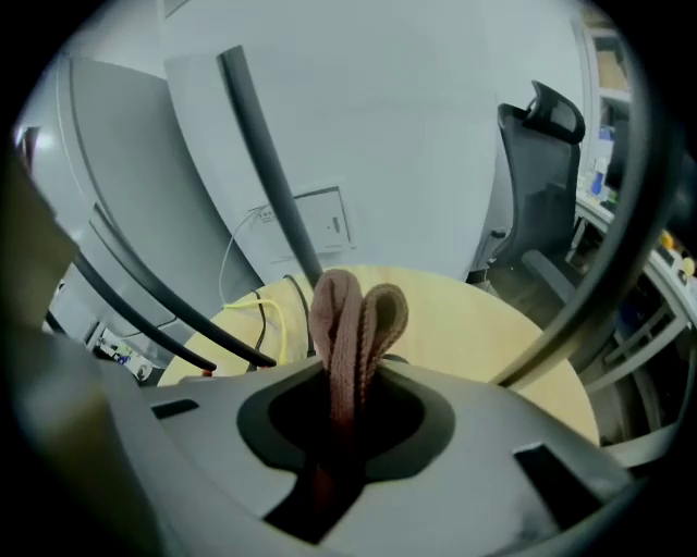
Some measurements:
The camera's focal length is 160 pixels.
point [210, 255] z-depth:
52.6 cm
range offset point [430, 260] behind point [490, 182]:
21.1 cm
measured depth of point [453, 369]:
13.3 cm
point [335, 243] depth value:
50.1 cm
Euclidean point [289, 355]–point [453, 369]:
18.0 cm
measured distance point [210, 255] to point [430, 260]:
86.0 cm
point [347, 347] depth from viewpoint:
8.0 cm
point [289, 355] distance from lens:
17.6 cm
